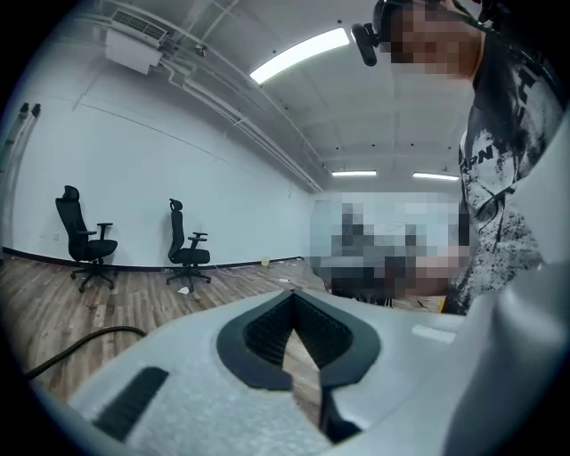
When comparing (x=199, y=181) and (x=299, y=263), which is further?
(x=299, y=263)

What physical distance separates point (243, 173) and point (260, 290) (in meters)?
2.38

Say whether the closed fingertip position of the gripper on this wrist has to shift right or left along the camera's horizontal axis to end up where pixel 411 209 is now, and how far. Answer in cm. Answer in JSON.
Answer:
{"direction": "right", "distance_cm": 371.2}

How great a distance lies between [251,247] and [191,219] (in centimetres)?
154.0

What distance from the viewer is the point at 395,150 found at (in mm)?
2798

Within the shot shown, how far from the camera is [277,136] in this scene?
2973 millimetres

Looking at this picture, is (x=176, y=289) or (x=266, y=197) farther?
(x=266, y=197)

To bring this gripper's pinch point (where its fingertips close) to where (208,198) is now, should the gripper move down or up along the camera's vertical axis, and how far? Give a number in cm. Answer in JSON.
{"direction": "up", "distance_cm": 54.3}

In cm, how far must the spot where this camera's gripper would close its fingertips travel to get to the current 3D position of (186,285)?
219.4

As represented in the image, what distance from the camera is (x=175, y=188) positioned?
5.601 feet

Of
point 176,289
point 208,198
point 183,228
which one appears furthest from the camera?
point 208,198

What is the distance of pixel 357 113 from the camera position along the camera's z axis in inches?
88.34

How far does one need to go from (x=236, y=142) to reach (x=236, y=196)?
3.843ft

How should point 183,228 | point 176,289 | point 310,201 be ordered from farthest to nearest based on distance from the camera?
point 310,201 → point 183,228 → point 176,289

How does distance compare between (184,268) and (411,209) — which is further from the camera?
(411,209)

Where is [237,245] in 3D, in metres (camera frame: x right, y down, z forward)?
(-1.158, 0.446, 2.828)

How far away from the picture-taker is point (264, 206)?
11.048 feet

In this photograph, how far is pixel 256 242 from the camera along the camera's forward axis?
328.5 centimetres

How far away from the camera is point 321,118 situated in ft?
8.53

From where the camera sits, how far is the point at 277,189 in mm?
3722

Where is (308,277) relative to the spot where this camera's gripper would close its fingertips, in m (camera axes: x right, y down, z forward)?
(0.432, 1.188, 2.940)

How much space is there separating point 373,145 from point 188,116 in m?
4.35

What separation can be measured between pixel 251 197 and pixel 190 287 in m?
2.19

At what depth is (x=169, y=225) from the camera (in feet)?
5.56

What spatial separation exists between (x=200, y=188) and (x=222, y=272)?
160.3 centimetres

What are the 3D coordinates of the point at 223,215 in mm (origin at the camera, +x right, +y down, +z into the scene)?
(-1304, -182, 2498)

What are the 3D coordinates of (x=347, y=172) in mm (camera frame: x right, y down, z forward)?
(1561, -1432, 3343)
